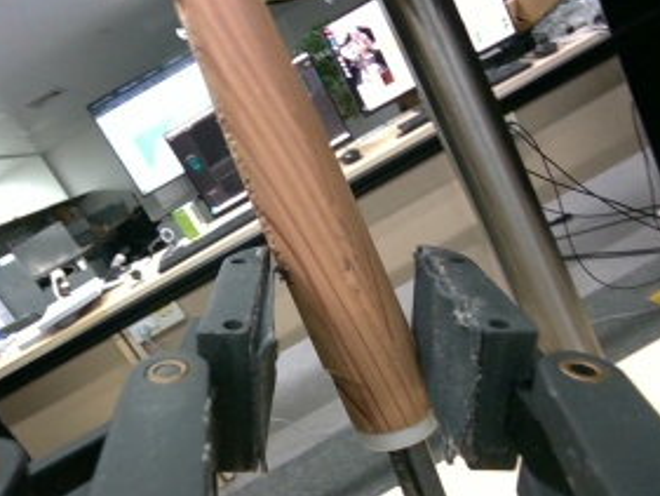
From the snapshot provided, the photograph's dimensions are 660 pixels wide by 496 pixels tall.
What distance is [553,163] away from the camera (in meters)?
1.71

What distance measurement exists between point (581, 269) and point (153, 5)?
12.200 feet

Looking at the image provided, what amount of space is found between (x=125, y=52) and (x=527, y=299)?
4621 mm

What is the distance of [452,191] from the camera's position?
5.409ft

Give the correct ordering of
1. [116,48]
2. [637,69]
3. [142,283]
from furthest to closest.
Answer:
1. [116,48]
2. [142,283]
3. [637,69]

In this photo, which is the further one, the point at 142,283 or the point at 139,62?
the point at 139,62

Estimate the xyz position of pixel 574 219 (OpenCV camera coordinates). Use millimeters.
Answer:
(1080, -125, 2318)

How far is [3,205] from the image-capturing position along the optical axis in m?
4.10

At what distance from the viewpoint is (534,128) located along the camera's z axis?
167.0cm

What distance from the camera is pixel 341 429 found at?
164.7cm

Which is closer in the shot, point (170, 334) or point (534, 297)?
point (534, 297)

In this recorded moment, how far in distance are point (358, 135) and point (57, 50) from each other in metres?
3.04

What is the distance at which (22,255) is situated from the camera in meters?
3.88

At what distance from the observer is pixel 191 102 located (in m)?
3.66

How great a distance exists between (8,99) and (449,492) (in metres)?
4.71

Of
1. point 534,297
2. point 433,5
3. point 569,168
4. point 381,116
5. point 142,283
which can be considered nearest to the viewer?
point 433,5

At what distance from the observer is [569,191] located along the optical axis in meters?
1.78

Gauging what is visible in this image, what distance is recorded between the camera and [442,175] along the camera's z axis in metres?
1.62

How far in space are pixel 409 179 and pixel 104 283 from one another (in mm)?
1102

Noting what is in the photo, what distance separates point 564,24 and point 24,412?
2250mm

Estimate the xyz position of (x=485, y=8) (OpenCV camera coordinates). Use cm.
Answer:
(54.8, -85.1, 184.0)

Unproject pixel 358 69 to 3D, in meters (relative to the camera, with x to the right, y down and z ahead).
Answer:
(0.097, -0.633, 1.818)
